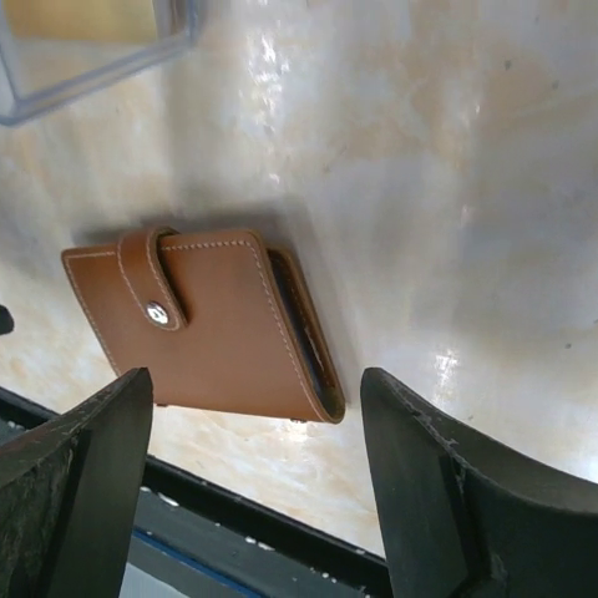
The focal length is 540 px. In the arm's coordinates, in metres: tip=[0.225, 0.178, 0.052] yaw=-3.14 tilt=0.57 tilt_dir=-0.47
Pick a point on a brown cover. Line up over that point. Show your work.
Brown cover: at (221, 354)
Where the gripper would land: (315, 306)
Error right in the image ~ -0.031 m
Error up in the image ~ -0.026 m
Image right, in the arm's axes = (cos(yaw), sin(yaw)) = (cos(-3.14), sin(-3.14)) = (-1.000, -0.002)
Image up, in the arm's axes = (-sin(yaw), cos(yaw)) = (0.002, -1.000)
Move = error right * image right + error up * image up = -0.031 * (-1.000, -0.002) + (-0.026) * (0.002, -1.000) = (0.031, 0.026) m
Goal = tip + move = (0.225, 0.178) + (0.031, 0.026) = (0.256, 0.204) m
Length of the move = sqrt(0.031**2 + 0.026**2) = 0.040 m
Lined up to begin with (within 0.02 m)? 0.040 >= 0.02, so no
